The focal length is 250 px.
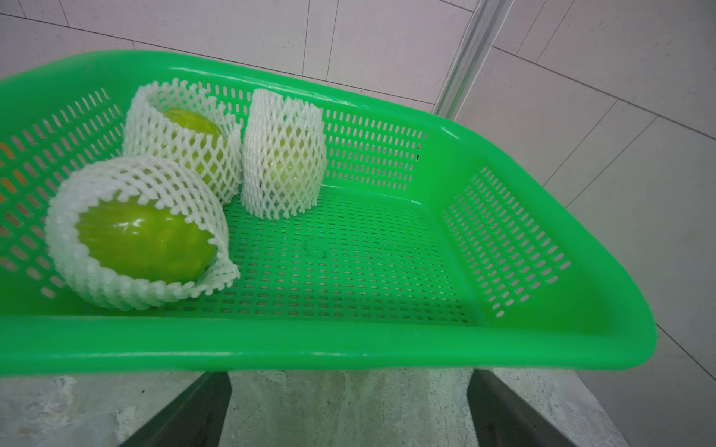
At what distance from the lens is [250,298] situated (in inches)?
7.20

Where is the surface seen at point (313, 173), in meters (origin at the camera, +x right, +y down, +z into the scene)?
(-0.031, -0.054, 0.230)

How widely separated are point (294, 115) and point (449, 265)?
200 millimetres

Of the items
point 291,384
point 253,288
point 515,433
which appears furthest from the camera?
point 253,288

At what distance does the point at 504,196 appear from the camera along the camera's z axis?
23.2cm

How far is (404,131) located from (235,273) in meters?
0.221

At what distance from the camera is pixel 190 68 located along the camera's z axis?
22.8 centimetres

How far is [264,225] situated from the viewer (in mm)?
234

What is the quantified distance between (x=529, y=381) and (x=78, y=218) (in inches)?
12.46

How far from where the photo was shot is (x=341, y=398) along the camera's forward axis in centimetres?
16.7

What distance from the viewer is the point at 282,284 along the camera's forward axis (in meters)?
0.198

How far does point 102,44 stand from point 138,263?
0.345 meters

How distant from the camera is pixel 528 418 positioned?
0.067m

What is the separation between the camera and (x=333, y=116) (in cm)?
26.0

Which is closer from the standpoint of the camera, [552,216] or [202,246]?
[202,246]

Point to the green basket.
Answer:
[348, 348]

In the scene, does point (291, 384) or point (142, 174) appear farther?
point (291, 384)

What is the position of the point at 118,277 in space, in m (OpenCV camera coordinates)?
(-0.115, 0.019, 0.125)

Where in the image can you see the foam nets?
[282, 155]
